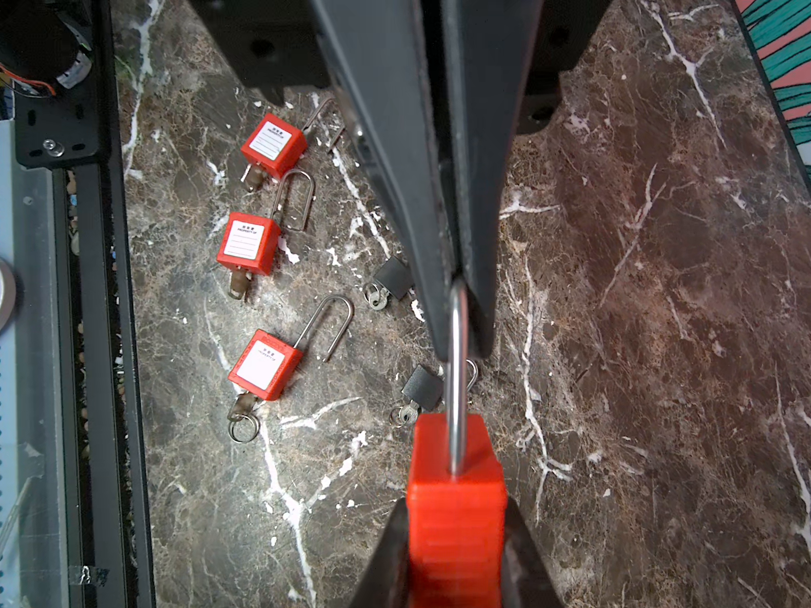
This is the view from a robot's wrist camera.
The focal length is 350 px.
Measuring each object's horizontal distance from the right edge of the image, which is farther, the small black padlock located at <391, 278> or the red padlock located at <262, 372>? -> The red padlock
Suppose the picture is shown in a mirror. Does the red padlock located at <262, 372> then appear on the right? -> Yes
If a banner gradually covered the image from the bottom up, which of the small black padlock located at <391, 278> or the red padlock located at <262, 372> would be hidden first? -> The red padlock
